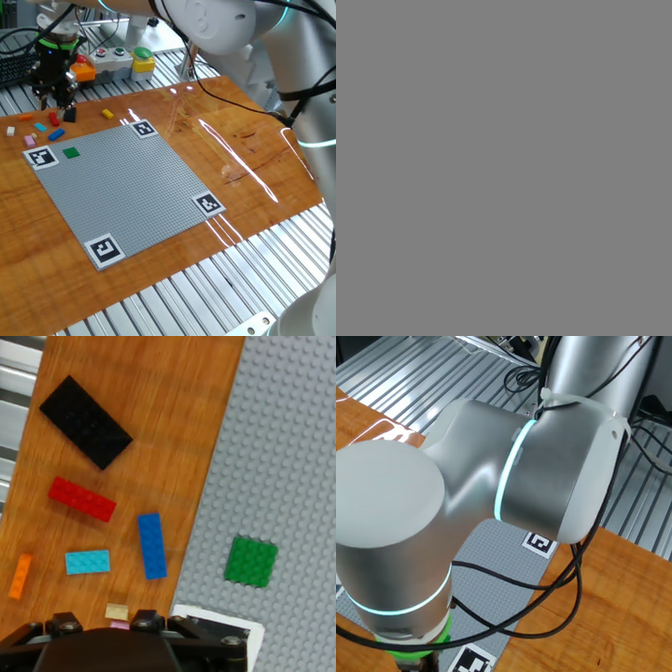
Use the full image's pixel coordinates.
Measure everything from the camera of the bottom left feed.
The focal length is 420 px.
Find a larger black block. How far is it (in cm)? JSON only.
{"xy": [85, 422], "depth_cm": 29.9}
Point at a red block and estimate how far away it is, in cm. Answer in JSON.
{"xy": [82, 500], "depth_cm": 30.1}
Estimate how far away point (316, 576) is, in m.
0.32
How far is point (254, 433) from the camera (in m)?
0.30
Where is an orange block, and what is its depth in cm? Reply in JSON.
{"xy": [20, 576], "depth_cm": 30.9}
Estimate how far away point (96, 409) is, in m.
0.30
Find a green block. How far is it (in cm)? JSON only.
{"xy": [250, 561], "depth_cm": 31.2}
